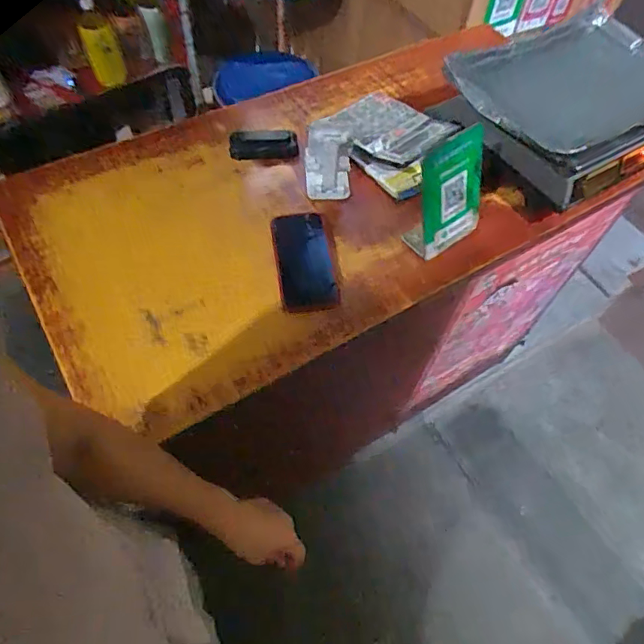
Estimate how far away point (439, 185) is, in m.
0.65
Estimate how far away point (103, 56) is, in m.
1.35
